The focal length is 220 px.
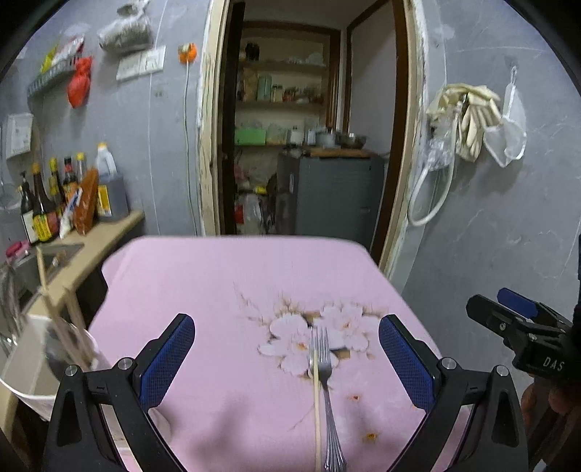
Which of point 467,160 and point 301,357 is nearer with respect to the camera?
point 301,357

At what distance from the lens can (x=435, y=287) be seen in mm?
741

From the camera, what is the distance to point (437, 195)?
2.272 ft

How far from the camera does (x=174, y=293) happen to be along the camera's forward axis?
0.311 meters

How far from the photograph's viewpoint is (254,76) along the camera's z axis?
4.757 ft

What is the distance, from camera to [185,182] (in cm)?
62.0

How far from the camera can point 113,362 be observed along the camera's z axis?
19.1 centimetres

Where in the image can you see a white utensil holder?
(40, 367)

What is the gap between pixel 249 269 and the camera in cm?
38.2

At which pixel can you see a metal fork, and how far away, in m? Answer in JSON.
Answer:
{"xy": [324, 370], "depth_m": 0.227}

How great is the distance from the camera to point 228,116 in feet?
4.127

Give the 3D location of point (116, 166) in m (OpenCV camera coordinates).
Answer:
(-0.560, -0.286, 0.535)

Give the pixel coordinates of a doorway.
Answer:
(309, 145)

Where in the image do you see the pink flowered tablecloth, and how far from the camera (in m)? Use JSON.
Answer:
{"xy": [218, 291], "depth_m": 0.335}

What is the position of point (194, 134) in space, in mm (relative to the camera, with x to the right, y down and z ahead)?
(-274, -350, 555)

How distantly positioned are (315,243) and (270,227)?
1324 millimetres

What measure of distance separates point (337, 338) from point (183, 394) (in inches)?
7.87

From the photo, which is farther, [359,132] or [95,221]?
[359,132]

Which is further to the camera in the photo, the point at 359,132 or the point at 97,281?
the point at 359,132

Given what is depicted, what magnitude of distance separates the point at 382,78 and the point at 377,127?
0.336 meters

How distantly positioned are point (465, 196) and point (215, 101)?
0.874 meters

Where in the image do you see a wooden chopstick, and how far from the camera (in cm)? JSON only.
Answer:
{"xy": [317, 407], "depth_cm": 18.4}
